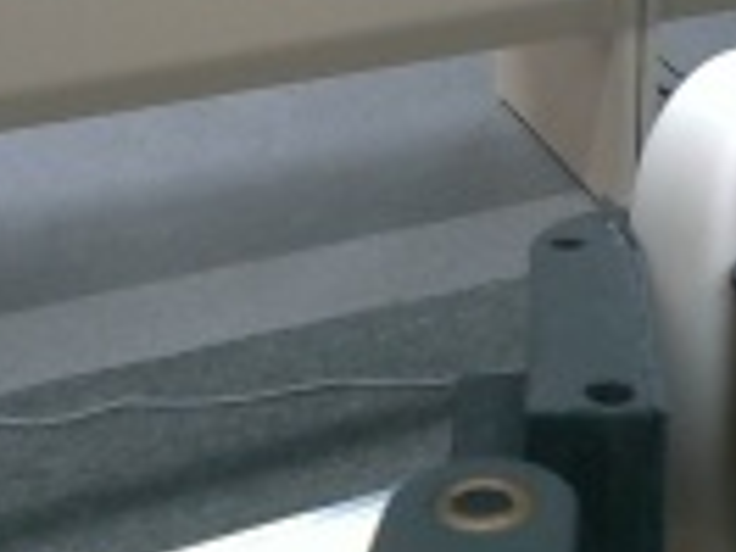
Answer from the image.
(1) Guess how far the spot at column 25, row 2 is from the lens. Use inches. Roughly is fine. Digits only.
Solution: 60
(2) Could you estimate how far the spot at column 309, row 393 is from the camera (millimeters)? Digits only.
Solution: 1604
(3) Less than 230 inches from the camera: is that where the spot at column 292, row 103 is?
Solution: Yep
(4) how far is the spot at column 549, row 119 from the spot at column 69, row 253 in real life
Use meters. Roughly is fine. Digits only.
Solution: 0.81
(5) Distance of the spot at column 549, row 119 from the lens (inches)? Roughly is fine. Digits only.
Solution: 82
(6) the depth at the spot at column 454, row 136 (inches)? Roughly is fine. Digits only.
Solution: 87
